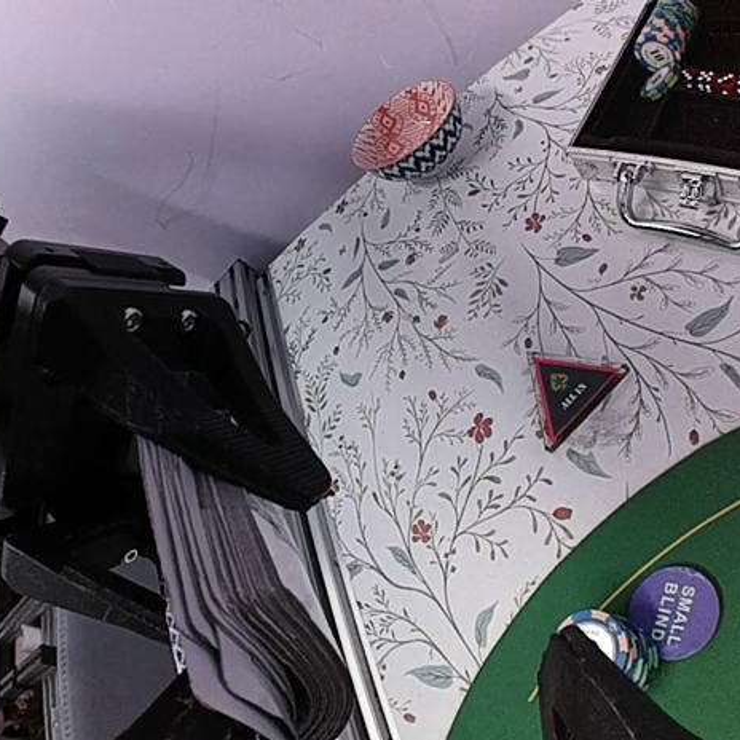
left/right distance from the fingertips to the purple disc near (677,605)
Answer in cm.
13.8 cm to the right
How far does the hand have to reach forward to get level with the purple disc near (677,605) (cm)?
~9.3 cm
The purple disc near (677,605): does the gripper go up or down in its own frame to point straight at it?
down
